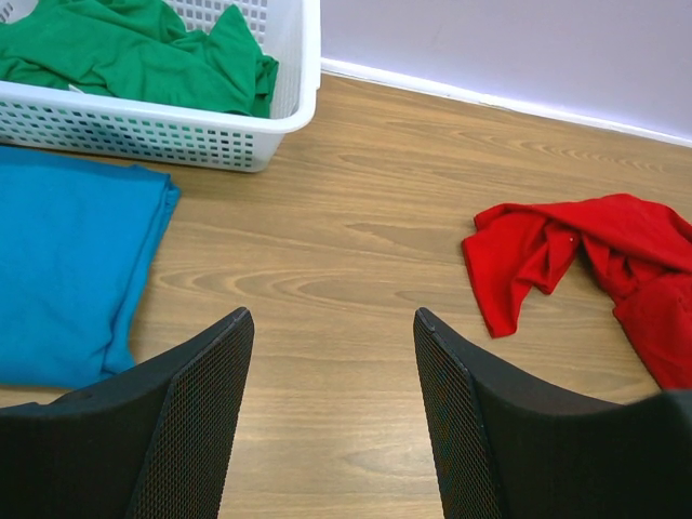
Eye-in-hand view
(1) Given the gripper's current pointing direction, how far ahead of the fingertips is the white lattice basket at pixel 39,118? A rough figure will do.
Solution: About 23cm.
(2) how far sideways is the white lattice basket at pixel 39,118 from the tool tip
A rough figure will do.
Solution: 25cm left.
